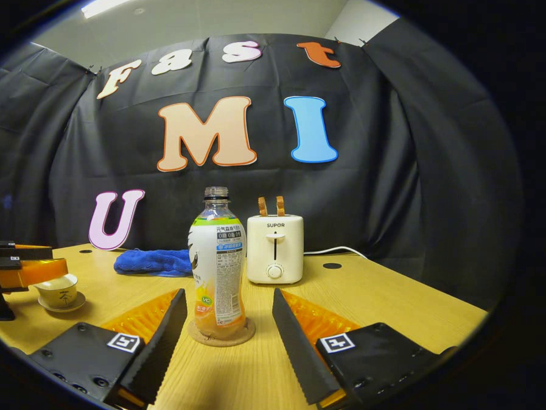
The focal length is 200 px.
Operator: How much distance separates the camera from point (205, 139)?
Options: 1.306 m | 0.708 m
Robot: 0.708 m
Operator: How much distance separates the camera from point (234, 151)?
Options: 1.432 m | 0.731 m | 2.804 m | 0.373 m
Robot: 0.731 m
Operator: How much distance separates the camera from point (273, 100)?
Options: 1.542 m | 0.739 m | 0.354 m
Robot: 0.739 m
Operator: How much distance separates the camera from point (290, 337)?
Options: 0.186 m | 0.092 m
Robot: 0.092 m
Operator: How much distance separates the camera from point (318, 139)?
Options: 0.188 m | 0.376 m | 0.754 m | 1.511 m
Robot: 0.754 m
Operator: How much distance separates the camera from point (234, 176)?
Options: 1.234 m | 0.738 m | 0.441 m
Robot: 0.738 m
